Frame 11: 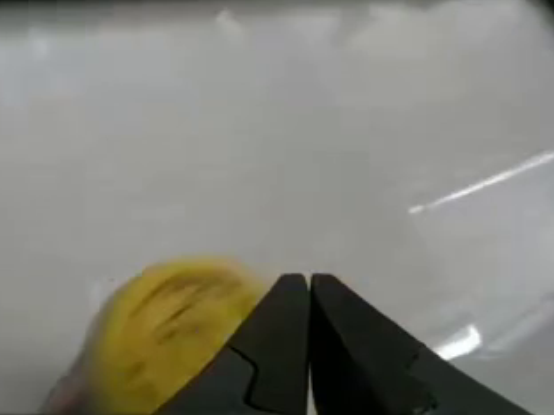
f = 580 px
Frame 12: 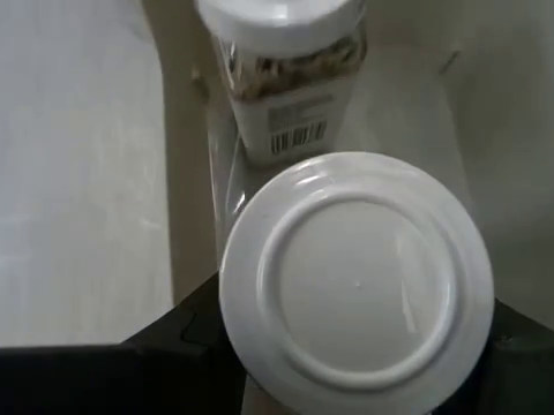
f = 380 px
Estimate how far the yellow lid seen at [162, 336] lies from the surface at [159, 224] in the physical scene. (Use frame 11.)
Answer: 144 millimetres
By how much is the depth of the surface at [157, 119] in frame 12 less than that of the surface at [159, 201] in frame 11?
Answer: 70 millimetres
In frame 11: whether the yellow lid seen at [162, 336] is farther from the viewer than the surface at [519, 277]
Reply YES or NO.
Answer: NO
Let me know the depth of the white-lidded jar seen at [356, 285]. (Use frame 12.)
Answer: 60 millimetres
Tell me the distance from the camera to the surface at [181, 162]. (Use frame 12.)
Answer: 191 millimetres
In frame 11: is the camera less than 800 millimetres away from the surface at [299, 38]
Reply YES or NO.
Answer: YES
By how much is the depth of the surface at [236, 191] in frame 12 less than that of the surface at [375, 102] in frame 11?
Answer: 196 millimetres
